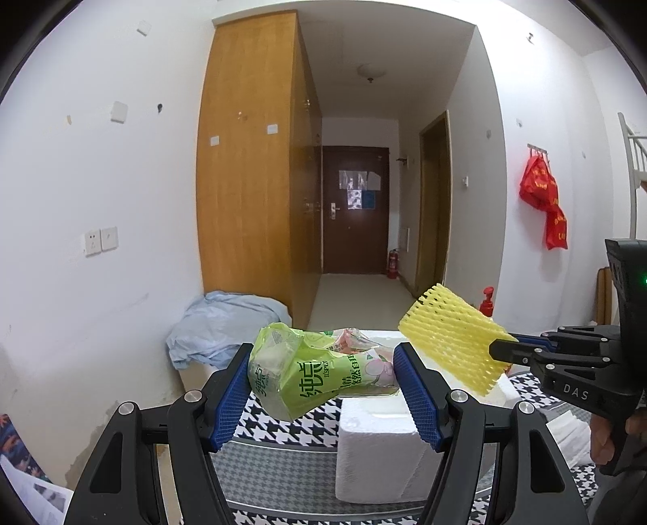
estimated depth of point x=212, y=428 (m):
0.06
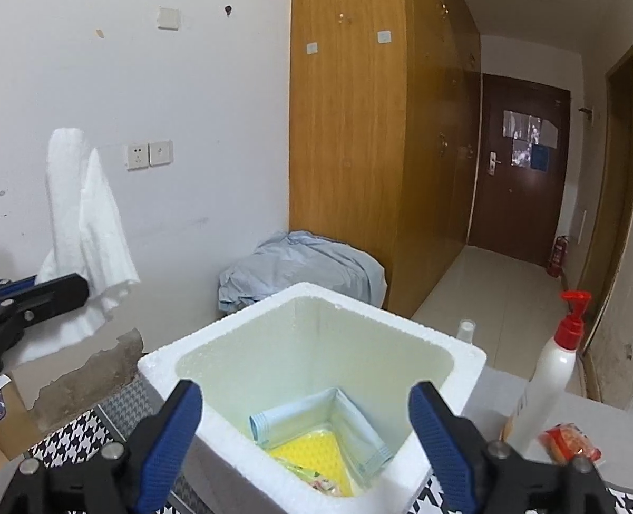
estimated depth of point x=171, y=380 (m):
0.17
